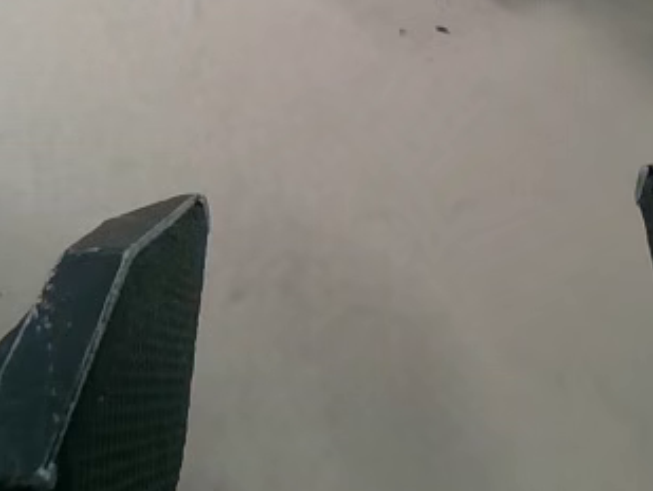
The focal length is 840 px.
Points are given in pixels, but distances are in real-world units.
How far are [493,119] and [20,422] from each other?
0.13m

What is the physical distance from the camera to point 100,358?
6.7cm

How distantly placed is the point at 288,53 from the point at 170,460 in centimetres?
10.2

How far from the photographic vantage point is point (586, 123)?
0.577 feet

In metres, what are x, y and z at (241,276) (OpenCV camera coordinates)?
(-0.014, 0.005, 0.138)

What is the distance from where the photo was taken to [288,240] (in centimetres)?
14.4

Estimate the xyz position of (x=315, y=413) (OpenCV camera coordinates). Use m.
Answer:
(-0.001, 0.025, 0.127)

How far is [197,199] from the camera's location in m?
0.11

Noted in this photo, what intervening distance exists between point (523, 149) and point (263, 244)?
0.06 meters

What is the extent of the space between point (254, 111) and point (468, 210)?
45mm

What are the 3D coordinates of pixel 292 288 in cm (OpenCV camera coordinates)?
(-0.5, 0.7, 13.9)

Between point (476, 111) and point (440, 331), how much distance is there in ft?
0.18

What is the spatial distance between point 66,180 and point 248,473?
5.8 cm

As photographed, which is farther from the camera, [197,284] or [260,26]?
[260,26]

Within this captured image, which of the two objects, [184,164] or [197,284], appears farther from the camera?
[184,164]

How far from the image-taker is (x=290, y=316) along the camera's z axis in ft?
0.45

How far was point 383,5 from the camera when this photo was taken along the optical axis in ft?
0.60

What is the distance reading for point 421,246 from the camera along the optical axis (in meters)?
0.15

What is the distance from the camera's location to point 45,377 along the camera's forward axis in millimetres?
65

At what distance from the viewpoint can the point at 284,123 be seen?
15.8 centimetres
